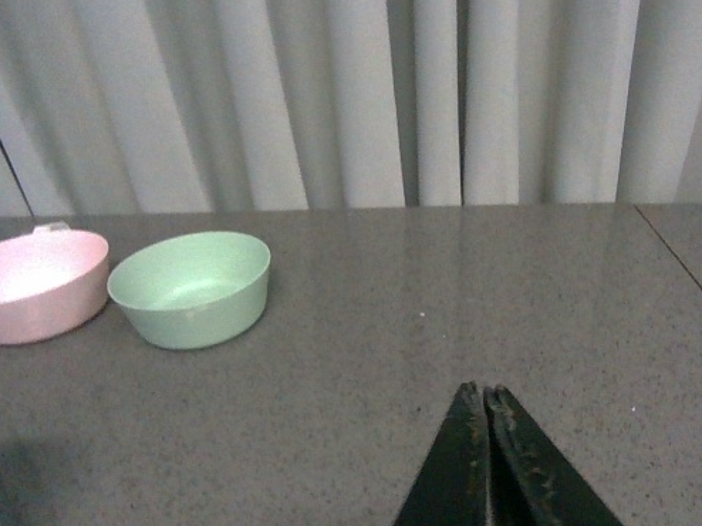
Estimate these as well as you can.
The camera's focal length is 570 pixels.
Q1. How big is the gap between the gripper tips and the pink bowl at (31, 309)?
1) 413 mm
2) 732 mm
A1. 1

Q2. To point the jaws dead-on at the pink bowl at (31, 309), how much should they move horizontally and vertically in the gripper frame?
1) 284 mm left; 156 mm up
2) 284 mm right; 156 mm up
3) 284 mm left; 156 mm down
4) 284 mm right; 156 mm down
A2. 3

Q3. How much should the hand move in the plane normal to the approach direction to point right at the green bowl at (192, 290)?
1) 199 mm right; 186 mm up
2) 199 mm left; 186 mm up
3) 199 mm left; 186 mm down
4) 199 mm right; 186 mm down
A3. 3

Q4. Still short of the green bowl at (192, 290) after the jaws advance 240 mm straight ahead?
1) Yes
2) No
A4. 1

